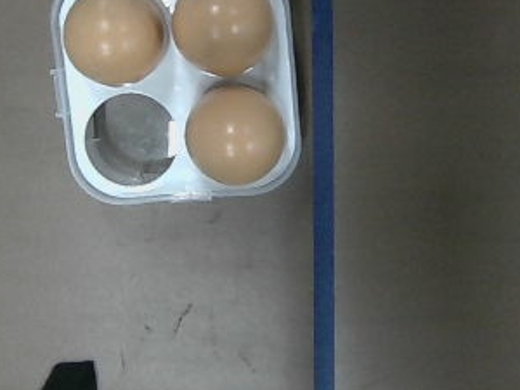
The physical width of the brown egg near <233, 130> comes out to four centimetres.
The brown egg near <233, 130> lies at roughly thirty-two centimetres from the camera.
